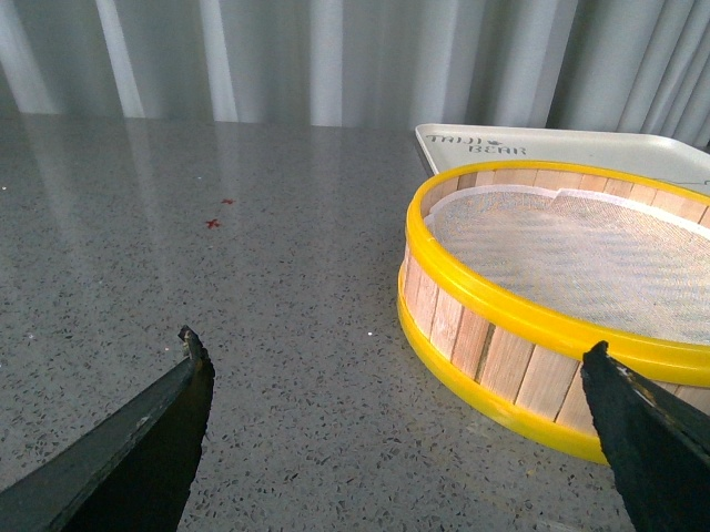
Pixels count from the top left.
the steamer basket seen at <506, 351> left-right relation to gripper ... right
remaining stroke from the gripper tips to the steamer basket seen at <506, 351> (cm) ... 7
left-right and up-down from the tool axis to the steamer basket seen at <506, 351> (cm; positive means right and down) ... 6, 6
